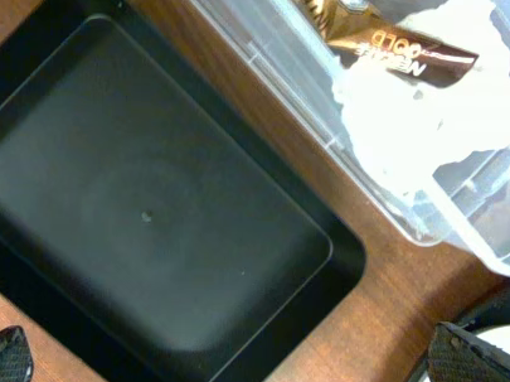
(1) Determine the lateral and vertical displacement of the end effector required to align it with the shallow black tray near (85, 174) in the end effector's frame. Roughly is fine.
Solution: 11 cm to the left, then 4 cm down
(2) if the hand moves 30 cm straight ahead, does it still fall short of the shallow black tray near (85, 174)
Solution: no
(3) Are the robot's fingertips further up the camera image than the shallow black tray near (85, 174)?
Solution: no
